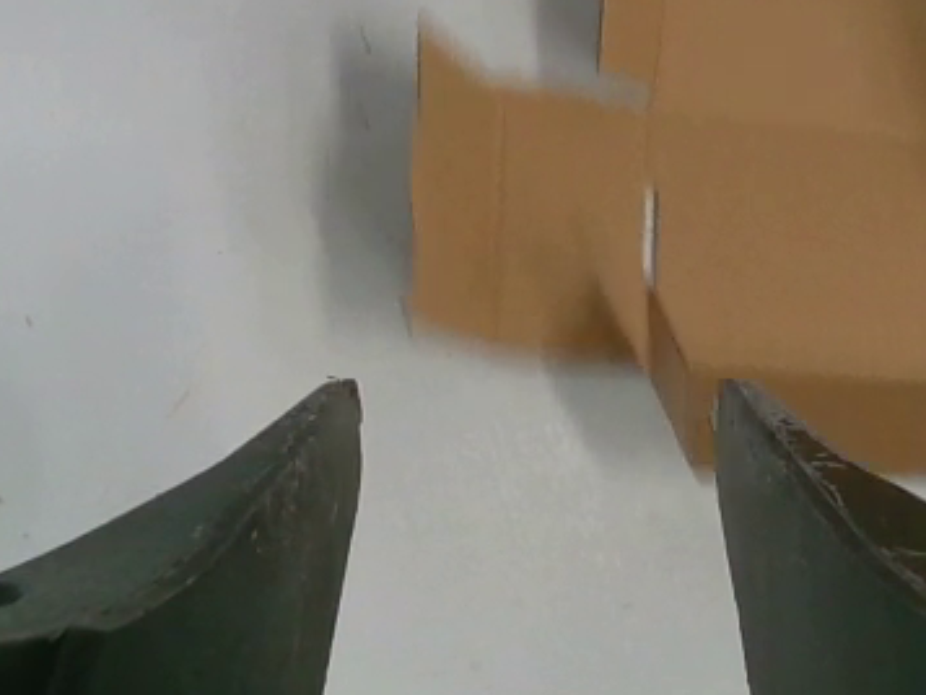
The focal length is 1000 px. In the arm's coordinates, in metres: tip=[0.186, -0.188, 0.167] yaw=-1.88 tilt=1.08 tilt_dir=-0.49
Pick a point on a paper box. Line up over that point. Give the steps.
Paper box: pixel (852, 208)
Spot straight below the gripper: (370, 418)
Offset right in the image ≈ 0.166 m
Offset up in the image ≈ 0.073 m
Image right, in the arm's axes = (cos(yaw), sin(yaw)) = (cos(-1.88), sin(-1.88)) = (-0.304, -0.953)
Image up, in the arm's axes = (-sin(yaw), cos(yaw)) = (0.953, -0.304)
Move = offset right × image right + offset up × image up = 0.166 × (-0.304, -0.953) + 0.073 × (0.953, -0.304) = (0.019, -0.180) m
Target = tip + move = (0.186, -0.188) + (0.019, -0.180) = (0.205, -0.368) m
Length of the move = √(0.019² + (-0.180)²) = 0.181 m
Lined up before the move (within 0.02 m)? 0.181 ≥ 0.02, so no
